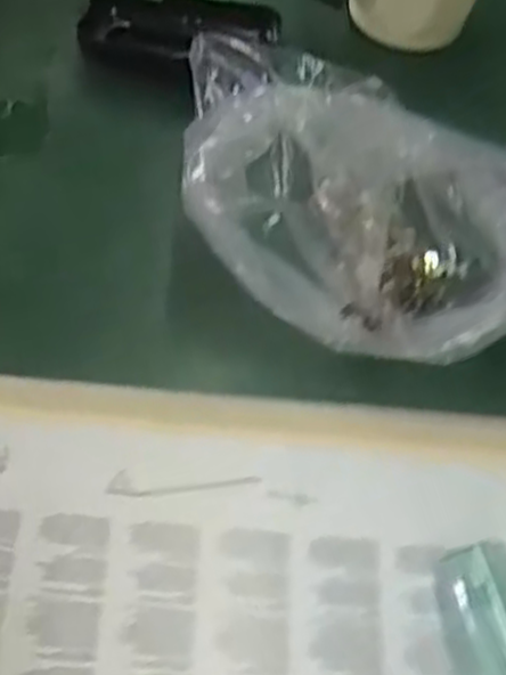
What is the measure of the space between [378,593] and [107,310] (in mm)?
178

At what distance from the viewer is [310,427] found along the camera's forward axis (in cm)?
39.1

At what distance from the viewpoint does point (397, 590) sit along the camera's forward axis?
1.186 feet

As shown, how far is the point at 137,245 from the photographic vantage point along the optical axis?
0.432m

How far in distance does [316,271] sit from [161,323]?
81 millimetres

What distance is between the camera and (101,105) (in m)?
0.478

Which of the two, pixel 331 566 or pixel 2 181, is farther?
pixel 2 181

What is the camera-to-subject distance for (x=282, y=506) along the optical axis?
37.1 centimetres

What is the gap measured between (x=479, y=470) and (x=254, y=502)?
0.098 m

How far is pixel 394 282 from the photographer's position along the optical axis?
16.55 inches

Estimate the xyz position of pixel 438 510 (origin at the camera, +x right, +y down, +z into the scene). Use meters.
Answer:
(0.075, 0.070, 0.381)

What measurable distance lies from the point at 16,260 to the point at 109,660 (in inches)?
7.31

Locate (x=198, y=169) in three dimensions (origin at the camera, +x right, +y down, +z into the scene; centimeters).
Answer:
(-2.4, -7.3, 39.1)

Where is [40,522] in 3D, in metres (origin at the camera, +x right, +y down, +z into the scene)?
(-0.084, 0.073, 0.357)

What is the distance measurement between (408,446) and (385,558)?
0.051m

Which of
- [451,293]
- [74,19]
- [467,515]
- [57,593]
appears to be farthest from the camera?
[74,19]

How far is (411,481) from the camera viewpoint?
386 mm

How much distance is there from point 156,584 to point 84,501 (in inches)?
1.70

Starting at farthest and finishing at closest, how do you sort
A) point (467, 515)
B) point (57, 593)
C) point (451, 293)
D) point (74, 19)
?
point (74, 19), point (451, 293), point (467, 515), point (57, 593)

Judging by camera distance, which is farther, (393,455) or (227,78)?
(227,78)

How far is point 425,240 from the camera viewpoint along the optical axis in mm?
444

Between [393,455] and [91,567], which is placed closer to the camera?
[91,567]

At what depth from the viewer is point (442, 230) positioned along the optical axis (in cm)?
43.5
